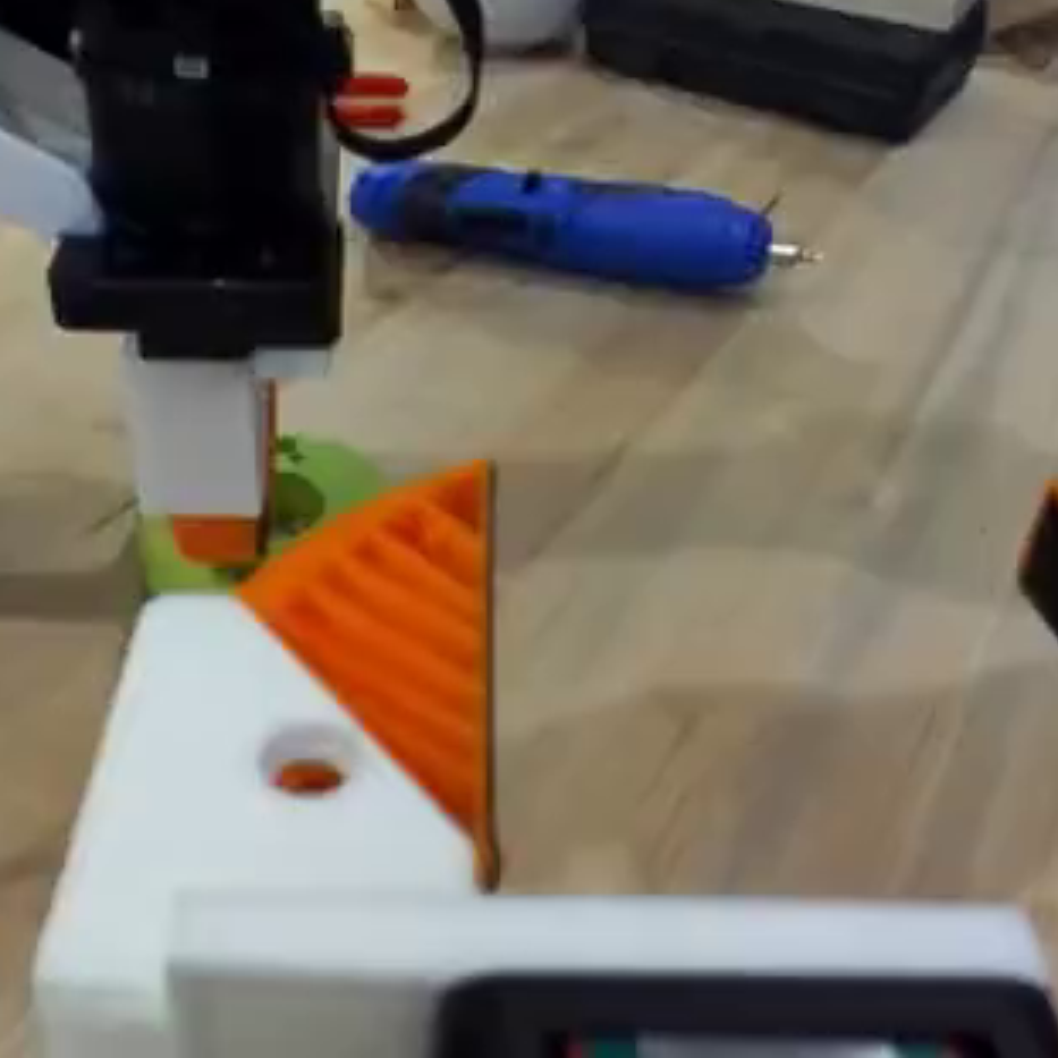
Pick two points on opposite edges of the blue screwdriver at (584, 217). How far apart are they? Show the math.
Physical span ≈ 4.3 cm
Edge pixels: (577, 272), (589, 181)
Apparent span = √((589 − 577)² + (272 − 181)²) = 92 px
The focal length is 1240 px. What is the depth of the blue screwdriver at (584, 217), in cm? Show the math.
Distance from the camera = focal length × physical span / apparent span = 1240 × 4.3 / 92 = 58.0 cm
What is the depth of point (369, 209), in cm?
61.0
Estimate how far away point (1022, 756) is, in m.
0.38
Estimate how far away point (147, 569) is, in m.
0.40
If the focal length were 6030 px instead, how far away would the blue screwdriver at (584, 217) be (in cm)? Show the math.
Distance from the camera = focal length × physical span / apparent span = 6030 × 4.3 / 92 = 281.8 cm
